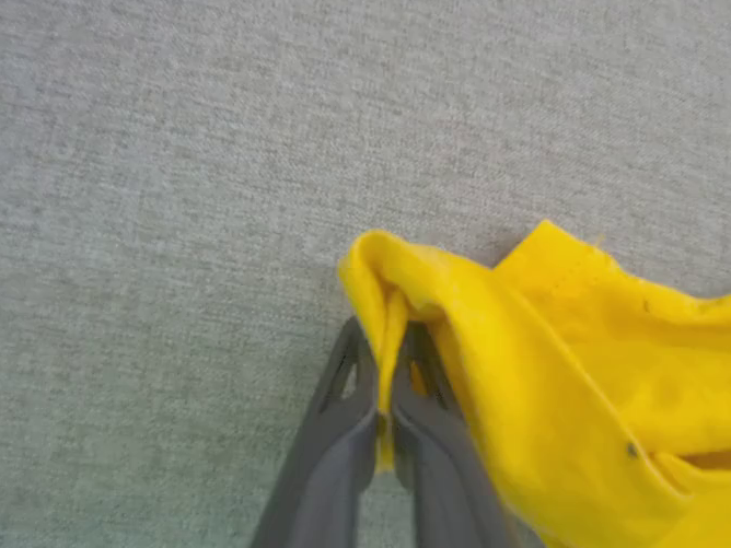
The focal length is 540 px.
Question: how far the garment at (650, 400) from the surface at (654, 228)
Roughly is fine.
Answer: ~6 centimetres.

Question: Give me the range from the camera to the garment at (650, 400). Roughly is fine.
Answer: ~11 centimetres.

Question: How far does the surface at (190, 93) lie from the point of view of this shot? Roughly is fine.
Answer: ~12 centimetres.

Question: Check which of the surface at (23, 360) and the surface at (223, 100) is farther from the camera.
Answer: The surface at (223, 100).

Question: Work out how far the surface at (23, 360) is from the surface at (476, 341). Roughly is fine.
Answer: ~9 centimetres.

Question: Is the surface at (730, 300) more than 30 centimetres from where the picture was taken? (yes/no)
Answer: No.

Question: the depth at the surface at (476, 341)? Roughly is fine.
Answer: ~9 centimetres.

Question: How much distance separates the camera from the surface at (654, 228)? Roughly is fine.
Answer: ~15 centimetres.

